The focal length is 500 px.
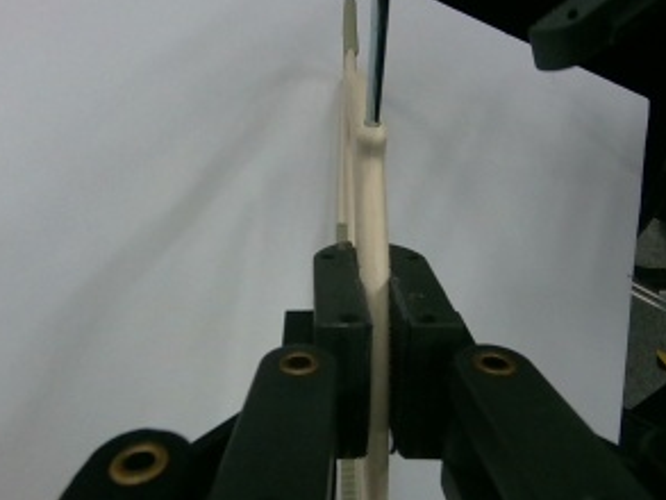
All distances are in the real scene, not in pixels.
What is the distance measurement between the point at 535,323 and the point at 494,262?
0.038m

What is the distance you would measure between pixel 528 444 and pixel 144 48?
1.009 ft

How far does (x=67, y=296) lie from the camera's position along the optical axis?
19.6cm

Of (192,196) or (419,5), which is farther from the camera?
(419,5)

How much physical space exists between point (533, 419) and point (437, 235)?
0.214m

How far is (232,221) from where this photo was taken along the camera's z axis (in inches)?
9.35

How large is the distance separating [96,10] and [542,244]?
303 millimetres

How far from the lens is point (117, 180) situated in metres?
0.233

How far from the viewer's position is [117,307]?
0.199 m

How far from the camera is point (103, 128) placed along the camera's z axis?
0.249 m

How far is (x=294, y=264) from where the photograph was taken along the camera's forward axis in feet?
0.765

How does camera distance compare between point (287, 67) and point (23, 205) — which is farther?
point (287, 67)

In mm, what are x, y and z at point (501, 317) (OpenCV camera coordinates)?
(84, 34, 248)

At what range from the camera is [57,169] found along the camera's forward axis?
22.9 centimetres

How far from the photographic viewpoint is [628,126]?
38.4 cm

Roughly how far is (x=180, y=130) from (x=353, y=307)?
0.701ft

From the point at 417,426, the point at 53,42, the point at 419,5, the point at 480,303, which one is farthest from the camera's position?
the point at 419,5

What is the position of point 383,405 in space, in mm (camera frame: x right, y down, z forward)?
(9, 27, 85)

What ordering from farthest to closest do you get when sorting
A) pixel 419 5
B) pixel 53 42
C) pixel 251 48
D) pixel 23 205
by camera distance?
pixel 419 5 > pixel 251 48 > pixel 53 42 > pixel 23 205

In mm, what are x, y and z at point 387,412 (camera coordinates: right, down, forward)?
(9, 28, 85)

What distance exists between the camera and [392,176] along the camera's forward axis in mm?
283

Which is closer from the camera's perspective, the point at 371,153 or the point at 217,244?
the point at 371,153

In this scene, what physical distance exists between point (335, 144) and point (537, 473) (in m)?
0.250
